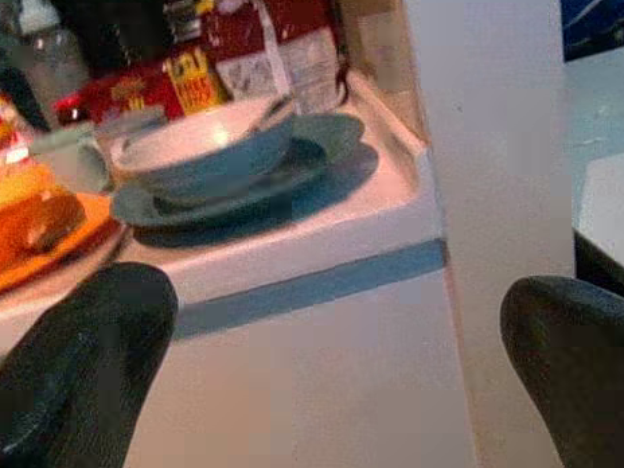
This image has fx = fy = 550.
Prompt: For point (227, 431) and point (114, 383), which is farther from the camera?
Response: Point (227, 431)

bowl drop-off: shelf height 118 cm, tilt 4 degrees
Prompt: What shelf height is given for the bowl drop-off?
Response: 118 cm

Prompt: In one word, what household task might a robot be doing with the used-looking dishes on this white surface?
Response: Tidying

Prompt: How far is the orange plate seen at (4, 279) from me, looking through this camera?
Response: 0.440m

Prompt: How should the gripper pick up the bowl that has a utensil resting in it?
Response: Grip it gently by the rim and keep it level so the utensil doesn't slide out.

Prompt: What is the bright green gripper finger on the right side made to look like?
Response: It isn't green; it's black.

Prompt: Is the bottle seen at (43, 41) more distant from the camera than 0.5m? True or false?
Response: True

